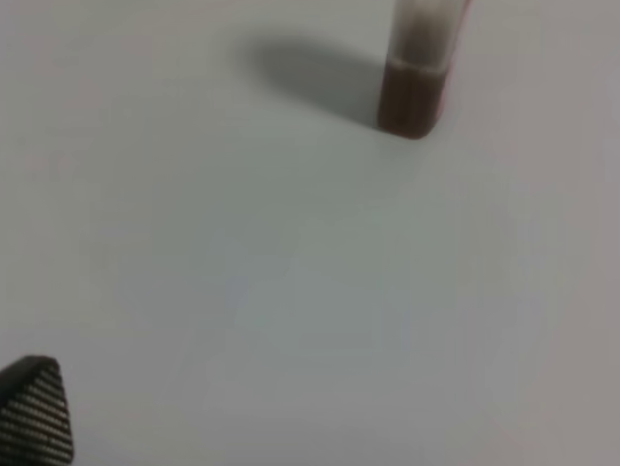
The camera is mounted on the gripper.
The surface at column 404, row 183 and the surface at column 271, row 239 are 9.0 cm apart.
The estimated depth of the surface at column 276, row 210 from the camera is 39.5 cm.
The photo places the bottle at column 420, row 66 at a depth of 39.3 cm.
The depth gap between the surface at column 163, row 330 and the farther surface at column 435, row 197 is 6.7 cm.
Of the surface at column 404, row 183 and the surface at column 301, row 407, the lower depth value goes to the surface at column 301, row 407.
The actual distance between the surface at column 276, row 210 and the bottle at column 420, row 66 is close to 11.4 cm.
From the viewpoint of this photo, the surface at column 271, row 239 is 38.1 cm away.
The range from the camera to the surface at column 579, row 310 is 36.0 cm.
